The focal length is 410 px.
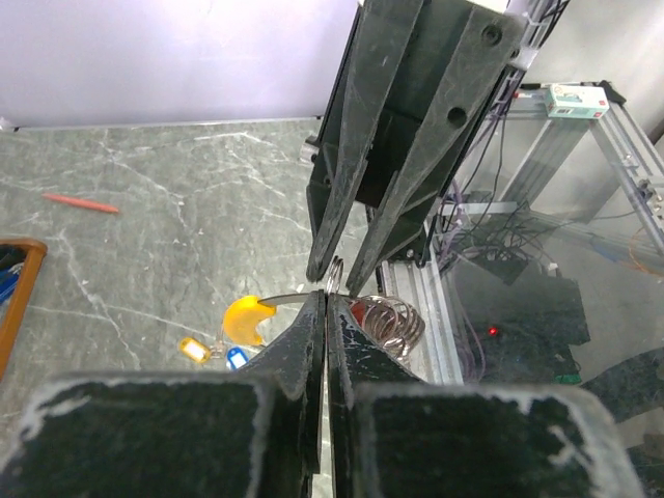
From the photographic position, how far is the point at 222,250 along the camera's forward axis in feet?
2.150

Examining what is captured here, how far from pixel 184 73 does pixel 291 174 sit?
0.285 meters

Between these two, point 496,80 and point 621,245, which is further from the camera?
point 621,245

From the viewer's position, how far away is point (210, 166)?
2.447 feet

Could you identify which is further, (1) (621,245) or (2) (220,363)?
(1) (621,245)

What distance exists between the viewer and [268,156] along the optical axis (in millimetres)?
764

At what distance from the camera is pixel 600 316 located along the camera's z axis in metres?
0.632

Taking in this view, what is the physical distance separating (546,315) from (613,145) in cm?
43.5

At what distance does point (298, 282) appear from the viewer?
0.631 meters

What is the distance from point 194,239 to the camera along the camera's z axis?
66.5cm

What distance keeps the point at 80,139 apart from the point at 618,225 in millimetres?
1022

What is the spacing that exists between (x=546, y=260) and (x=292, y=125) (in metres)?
0.531

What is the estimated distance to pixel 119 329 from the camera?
584 mm

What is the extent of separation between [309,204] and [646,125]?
4.425ft

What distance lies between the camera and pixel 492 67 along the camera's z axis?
0.513 ft

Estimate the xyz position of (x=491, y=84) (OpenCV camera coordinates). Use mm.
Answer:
(63, -65, 158)

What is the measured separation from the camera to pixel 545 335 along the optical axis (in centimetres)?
60.6

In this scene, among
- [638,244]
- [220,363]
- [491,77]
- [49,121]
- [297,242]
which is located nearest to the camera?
[491,77]

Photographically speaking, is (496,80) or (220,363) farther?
(220,363)

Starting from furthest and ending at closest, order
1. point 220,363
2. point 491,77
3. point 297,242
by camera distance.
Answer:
1. point 297,242
2. point 220,363
3. point 491,77

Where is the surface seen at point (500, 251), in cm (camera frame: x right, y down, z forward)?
(28.8, 0.0, 68.8)

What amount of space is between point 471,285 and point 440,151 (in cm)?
52.9

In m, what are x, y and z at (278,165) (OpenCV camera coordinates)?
(-0.097, -0.159, 0.752)
